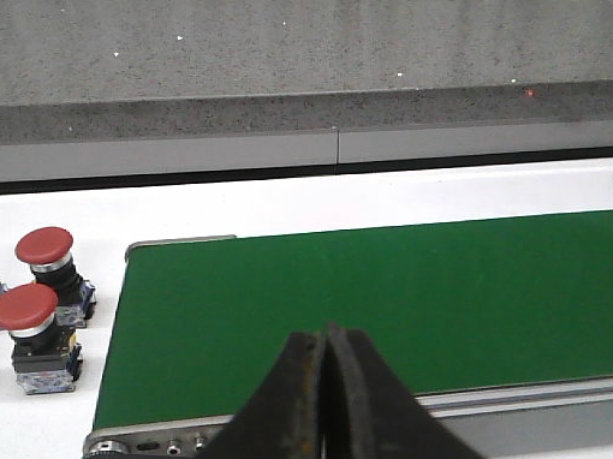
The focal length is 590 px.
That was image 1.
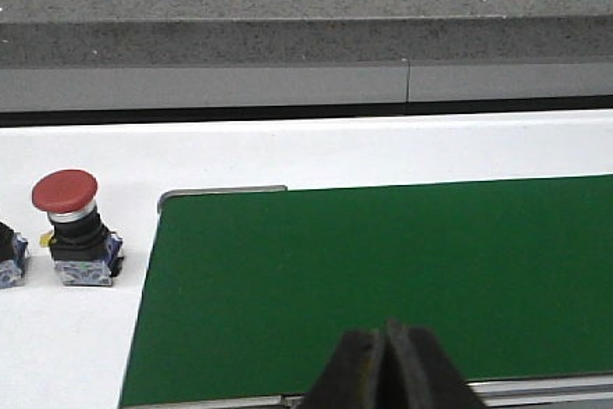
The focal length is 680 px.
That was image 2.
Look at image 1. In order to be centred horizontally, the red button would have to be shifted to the right.
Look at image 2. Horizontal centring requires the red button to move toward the right.
